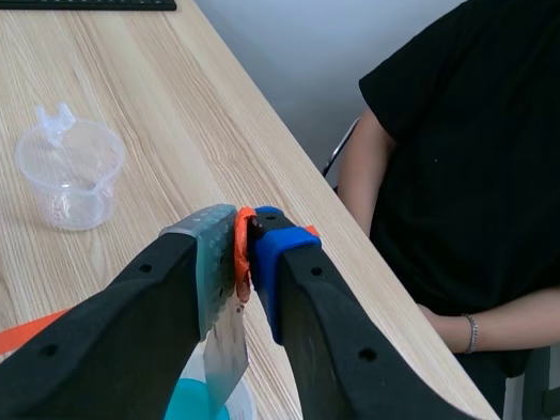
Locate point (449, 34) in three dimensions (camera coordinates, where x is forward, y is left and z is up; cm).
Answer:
(62.7, -25.6, 26.5)

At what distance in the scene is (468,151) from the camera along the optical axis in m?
0.615

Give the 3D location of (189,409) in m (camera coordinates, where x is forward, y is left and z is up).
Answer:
(0.355, 0.077, -0.171)

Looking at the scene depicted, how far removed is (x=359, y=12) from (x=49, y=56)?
564 mm

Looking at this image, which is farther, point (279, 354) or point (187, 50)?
point (187, 50)

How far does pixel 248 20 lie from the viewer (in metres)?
0.876

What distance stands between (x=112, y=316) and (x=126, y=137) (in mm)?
510

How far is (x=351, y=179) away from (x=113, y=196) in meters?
0.415

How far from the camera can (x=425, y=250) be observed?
2.196 feet

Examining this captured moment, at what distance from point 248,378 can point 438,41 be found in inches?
21.91

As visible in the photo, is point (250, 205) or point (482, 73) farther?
point (482, 73)

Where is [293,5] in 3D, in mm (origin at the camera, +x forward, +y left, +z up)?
(838, -27, 410)

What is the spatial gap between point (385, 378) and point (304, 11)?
2.918 ft

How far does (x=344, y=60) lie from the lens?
902 mm

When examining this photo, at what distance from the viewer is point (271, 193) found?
1.806 ft

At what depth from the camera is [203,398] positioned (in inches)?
13.96

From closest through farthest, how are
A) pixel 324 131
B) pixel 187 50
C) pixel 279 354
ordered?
pixel 279 354 → pixel 187 50 → pixel 324 131

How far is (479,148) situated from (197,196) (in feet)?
1.341

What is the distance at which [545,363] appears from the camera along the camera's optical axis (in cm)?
128.3

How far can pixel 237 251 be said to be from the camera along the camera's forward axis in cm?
12.4

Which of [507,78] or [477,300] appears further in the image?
[477,300]

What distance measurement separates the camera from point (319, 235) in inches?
20.88

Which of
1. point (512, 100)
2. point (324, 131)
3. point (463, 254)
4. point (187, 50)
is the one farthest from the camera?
point (324, 131)
